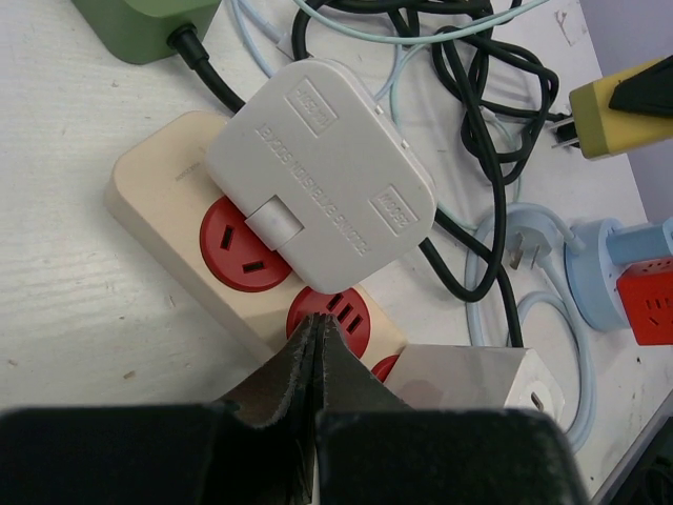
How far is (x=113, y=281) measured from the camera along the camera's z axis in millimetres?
143

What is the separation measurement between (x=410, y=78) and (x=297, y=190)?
190 mm

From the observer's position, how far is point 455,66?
260 millimetres

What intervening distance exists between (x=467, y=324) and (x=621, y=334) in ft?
0.80

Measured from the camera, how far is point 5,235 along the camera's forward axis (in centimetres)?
12.8

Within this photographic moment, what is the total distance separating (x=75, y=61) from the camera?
0.15 m

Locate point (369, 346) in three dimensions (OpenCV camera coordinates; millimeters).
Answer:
(11, 37, 167)

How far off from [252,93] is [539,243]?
20.8 centimetres

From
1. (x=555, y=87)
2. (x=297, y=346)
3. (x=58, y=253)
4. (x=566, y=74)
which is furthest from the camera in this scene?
(x=566, y=74)

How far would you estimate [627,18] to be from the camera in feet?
1.79

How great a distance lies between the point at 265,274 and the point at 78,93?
0.318 ft

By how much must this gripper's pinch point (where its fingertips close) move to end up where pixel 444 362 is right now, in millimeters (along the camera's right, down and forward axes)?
(45, 14, 1)

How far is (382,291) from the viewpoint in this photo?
219mm

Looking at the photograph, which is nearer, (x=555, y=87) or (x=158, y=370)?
(x=158, y=370)

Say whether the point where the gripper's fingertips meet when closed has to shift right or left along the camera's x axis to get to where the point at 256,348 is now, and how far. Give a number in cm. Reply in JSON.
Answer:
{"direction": "left", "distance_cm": 2.4}

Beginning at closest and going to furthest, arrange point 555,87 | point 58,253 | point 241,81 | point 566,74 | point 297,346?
point 297,346, point 58,253, point 241,81, point 555,87, point 566,74

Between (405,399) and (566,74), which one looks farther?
(566,74)

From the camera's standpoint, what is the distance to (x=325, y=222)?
0.13 m

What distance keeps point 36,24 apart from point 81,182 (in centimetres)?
6.0

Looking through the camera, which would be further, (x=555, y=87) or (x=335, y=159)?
(x=555, y=87)

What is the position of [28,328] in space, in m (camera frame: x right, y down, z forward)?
(-0.098, 0.023, 0.126)

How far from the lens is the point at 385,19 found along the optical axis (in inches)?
10.62

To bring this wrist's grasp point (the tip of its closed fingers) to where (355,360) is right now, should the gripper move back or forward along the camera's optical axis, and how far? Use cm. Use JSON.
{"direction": "back", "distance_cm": 4.7}

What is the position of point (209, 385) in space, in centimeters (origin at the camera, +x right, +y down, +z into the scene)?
(-5.1, 4.9, 15.5)

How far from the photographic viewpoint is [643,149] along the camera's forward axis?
557 mm

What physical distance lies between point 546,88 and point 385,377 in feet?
1.07

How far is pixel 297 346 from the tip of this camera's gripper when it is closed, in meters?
0.04
